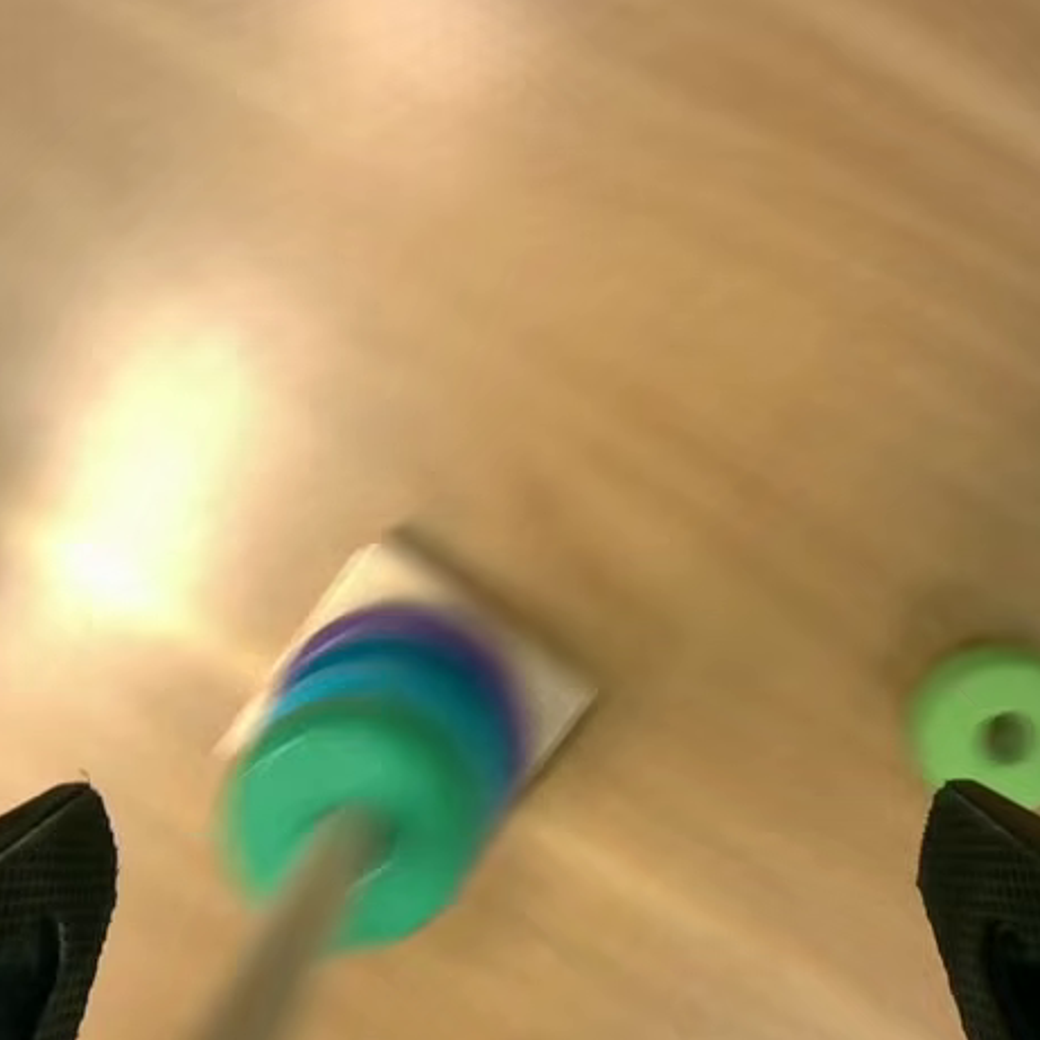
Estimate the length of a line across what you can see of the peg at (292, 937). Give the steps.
Actual size: about 1.2 cm
Edge pixels: (264, 920), (323, 957)
Apparent size = sqrt((323 - 264)^2 + (957 - 920)^2) = 70 px
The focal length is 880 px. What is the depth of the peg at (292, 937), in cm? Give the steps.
Depth = focal length * actual size / apparent size = 880 * 1.2 / 70 = 15.1 cm
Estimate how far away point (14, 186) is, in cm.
27.8
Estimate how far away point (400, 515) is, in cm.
28.5
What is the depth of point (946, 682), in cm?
27.1
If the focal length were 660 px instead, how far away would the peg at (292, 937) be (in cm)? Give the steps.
Depth = focal length * actual size / apparent size = 660 * 1.2 / 70 = 11.3 cm
